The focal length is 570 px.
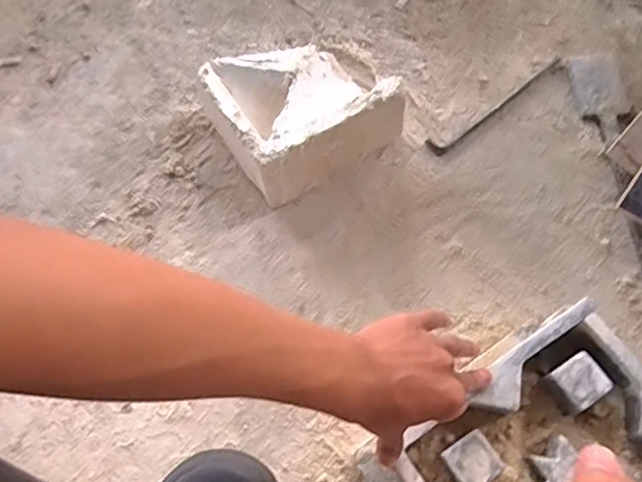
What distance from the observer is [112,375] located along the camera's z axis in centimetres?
22.8

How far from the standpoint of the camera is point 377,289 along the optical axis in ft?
2.167

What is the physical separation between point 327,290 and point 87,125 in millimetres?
405

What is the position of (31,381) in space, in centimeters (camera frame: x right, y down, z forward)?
(-10.6, 5.2, 20.8)

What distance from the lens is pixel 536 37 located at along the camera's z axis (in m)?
0.800

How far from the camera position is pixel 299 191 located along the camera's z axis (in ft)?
2.300

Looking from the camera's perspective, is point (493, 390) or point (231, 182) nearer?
point (493, 390)

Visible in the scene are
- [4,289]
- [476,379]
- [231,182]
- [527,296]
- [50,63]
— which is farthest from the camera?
[50,63]

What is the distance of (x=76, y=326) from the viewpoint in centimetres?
21.2

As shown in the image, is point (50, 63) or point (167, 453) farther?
point (50, 63)

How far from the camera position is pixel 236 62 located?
0.700 metres

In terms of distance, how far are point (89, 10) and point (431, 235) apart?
0.616 m

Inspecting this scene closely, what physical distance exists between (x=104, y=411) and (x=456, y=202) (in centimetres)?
47.1

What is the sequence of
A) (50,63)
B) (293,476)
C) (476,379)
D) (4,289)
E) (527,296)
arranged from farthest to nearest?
1. (50,63)
2. (527,296)
3. (293,476)
4. (476,379)
5. (4,289)

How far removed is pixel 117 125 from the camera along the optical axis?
77.2 centimetres

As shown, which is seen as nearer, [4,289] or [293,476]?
[4,289]

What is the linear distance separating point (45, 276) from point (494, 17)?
79.0 cm

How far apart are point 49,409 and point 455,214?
0.509 m

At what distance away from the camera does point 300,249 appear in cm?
68.3

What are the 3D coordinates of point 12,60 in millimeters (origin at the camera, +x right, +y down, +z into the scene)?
(-451, -264, 829)

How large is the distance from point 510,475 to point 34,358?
1.331ft

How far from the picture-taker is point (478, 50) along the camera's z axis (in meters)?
0.798

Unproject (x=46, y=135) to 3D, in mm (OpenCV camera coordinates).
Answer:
(-370, -142, 765)
